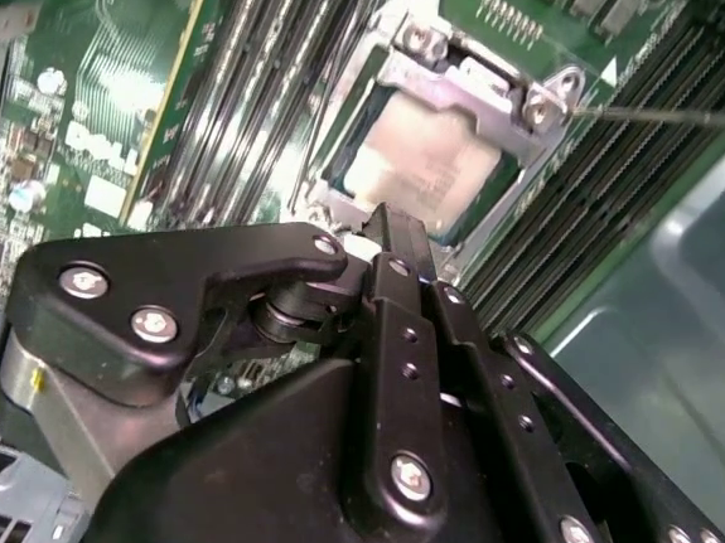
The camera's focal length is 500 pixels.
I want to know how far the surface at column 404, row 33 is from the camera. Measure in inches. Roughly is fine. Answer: 6 in.
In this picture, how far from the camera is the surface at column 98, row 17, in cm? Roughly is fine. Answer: 15 cm.
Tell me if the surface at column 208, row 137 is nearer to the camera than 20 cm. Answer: Yes.
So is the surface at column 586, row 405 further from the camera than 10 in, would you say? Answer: No.
